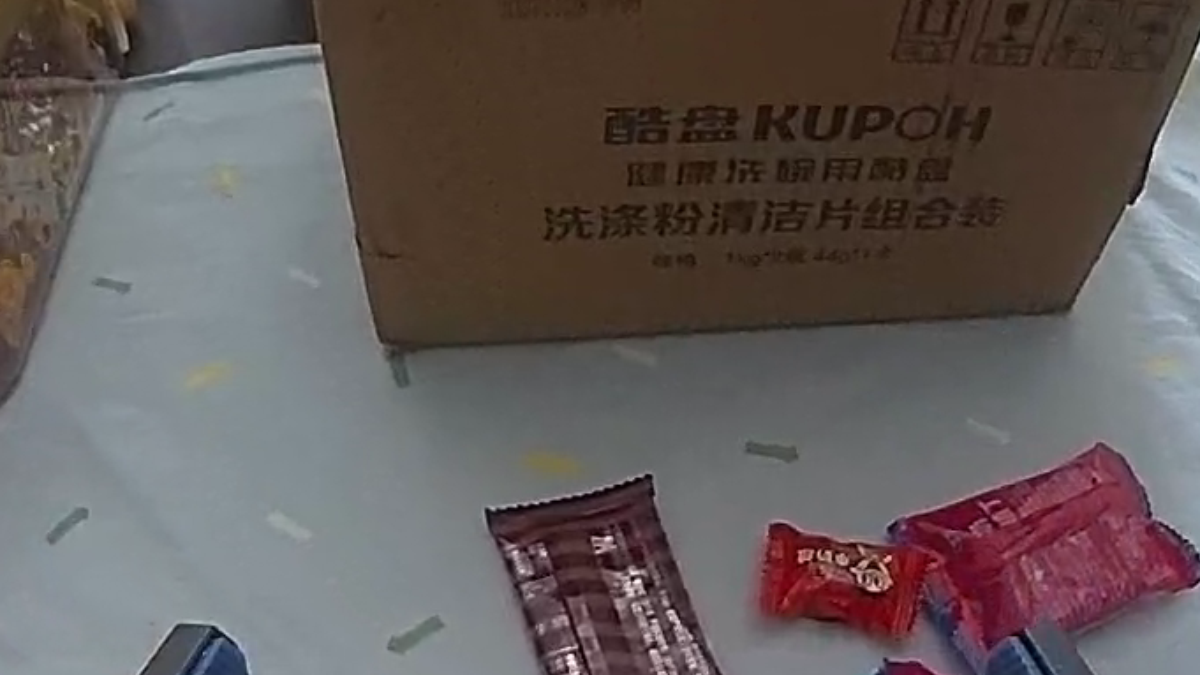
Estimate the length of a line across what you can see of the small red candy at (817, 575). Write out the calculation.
Physical size ≈ 4.4 cm
Endpoints: (759, 563), (920, 597)
Apparent size = √((920 - 759)² + (597 - 563)²) = 165 px
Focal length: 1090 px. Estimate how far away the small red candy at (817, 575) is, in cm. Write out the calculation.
Depth = focal length × physical size / apparent size = 1090 × 4.4 / 165 = 29.1 cm
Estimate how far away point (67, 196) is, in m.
0.363
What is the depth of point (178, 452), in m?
0.302
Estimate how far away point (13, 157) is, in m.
0.319
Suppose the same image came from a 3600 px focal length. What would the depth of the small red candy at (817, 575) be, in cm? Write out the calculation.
Depth = focal length × physical size / apparent size = 3600 × 4.4 / 165 = 96.0 cm
